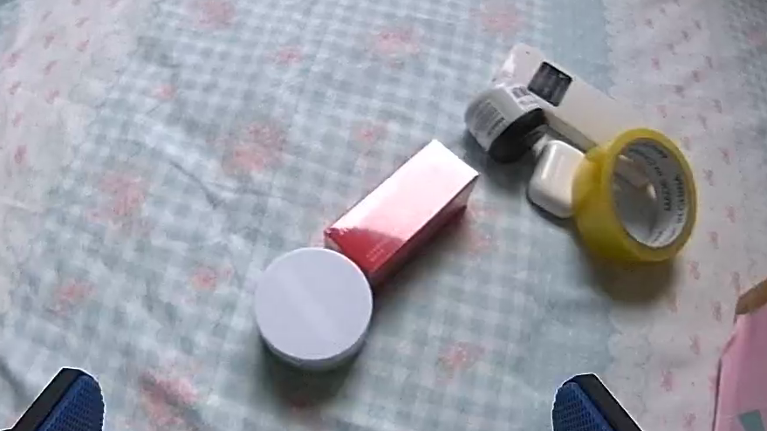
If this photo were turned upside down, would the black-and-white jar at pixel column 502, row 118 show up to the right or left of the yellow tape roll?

right

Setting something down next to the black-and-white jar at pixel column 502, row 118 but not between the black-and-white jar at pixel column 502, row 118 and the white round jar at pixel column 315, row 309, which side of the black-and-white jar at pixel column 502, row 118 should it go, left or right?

right

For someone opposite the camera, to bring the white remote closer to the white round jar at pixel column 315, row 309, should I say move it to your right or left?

right

